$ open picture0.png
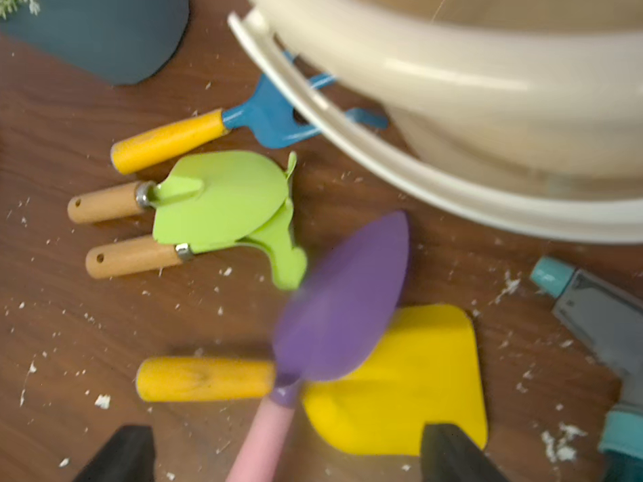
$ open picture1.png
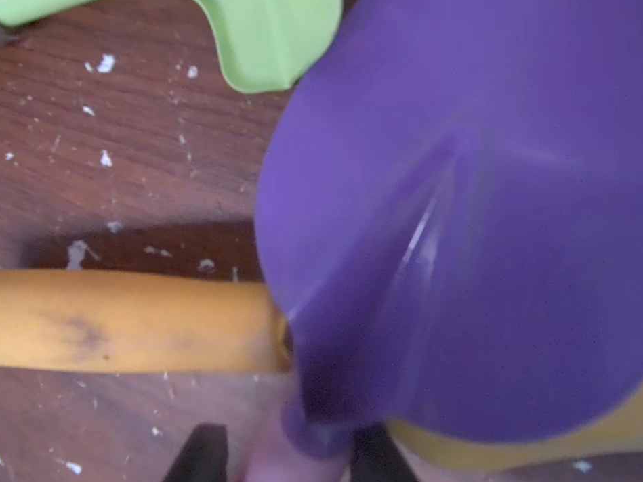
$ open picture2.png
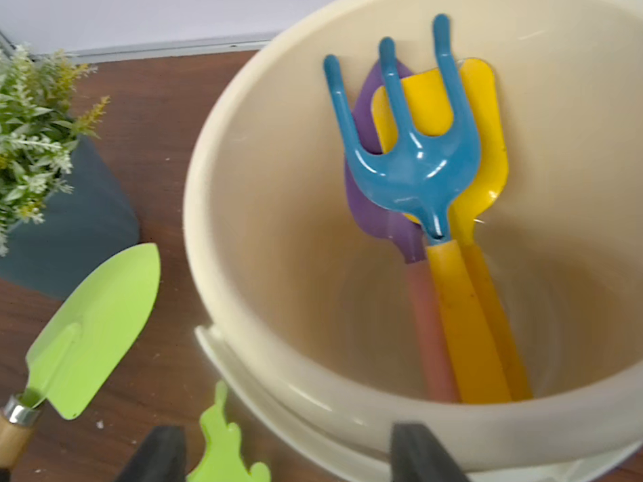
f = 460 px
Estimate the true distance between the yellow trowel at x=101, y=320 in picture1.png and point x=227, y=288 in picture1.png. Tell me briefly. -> About 1.2 inches apart.
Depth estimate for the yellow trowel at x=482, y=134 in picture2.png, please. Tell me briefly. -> Somewhere near 9.5 inches.
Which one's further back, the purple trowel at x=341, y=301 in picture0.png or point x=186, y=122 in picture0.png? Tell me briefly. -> Point x=186, y=122 in picture0.png, I'd say.
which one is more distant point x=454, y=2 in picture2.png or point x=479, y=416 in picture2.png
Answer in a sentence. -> Point x=454, y=2 in picture2.png is the farther one.
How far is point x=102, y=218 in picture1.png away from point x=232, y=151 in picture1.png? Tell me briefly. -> About 1.9 inches apart.
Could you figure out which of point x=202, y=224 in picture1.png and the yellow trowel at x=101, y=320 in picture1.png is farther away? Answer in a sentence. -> Point x=202, y=224 in picture1.png is the farther one.
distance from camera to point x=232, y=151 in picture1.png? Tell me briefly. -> 4.7 inches from the camera.
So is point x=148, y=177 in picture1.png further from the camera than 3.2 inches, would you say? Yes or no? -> Yes.
